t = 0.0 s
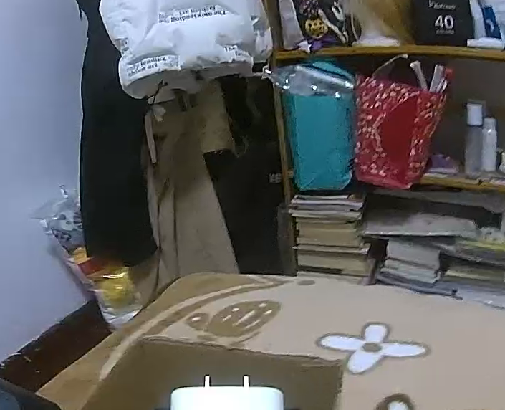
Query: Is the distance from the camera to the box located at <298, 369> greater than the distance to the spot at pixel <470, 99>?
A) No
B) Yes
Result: A) No
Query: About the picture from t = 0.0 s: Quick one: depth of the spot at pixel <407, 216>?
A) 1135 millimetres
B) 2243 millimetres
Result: A) 1135 millimetres
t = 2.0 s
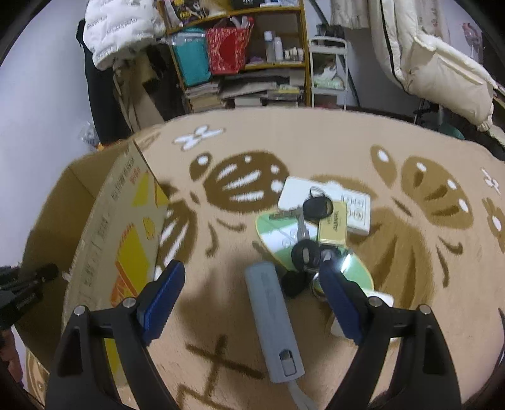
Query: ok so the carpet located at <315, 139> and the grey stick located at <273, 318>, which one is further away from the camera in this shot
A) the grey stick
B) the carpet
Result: B) the carpet
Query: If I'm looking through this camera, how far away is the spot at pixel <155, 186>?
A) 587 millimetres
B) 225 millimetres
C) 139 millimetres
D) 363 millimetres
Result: B) 225 millimetres
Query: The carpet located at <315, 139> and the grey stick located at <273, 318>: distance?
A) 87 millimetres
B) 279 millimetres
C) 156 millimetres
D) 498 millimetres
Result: B) 279 millimetres
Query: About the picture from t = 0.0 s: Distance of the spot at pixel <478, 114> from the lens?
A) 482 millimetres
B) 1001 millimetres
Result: B) 1001 millimetres
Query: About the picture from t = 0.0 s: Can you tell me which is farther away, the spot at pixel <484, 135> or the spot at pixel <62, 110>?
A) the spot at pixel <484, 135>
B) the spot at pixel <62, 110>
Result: B) the spot at pixel <62, 110>
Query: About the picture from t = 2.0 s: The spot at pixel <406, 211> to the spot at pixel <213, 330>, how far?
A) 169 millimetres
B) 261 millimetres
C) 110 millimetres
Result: B) 261 millimetres
